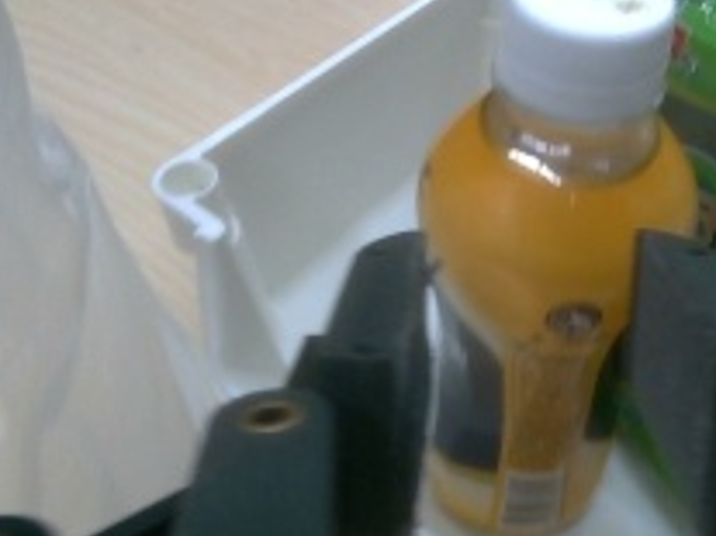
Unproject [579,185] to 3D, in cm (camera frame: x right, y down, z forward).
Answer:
(4.1, -1.5, 13.4)

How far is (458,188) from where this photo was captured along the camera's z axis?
14.6 cm

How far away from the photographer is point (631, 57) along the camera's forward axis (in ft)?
0.388

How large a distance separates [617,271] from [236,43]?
330 mm

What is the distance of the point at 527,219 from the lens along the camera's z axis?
0.451 ft

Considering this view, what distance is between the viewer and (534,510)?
209mm

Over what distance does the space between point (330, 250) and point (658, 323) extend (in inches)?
8.80

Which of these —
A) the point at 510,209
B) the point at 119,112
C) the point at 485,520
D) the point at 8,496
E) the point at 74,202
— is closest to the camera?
the point at 510,209

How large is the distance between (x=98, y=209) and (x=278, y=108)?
12.2cm

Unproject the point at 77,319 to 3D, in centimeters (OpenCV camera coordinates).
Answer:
(-10.3, 1.9, 29.7)

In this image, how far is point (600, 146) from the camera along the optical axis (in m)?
0.131

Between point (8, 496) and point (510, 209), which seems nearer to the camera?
point (510, 209)

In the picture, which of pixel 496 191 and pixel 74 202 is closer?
pixel 496 191

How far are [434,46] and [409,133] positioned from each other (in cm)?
3.7

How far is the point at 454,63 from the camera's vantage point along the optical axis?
31.5cm

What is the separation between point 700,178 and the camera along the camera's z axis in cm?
19.2

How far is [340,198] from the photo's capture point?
300 millimetres

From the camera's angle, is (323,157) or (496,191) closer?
(496,191)

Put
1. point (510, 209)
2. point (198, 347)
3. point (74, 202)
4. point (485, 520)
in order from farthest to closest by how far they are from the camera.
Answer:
point (74, 202) → point (198, 347) → point (485, 520) → point (510, 209)

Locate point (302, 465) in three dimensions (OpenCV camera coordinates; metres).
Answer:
(-0.004, 0.016, 0.064)

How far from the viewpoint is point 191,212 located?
219 millimetres

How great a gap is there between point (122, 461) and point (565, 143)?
0.189m

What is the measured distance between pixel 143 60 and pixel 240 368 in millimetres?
229
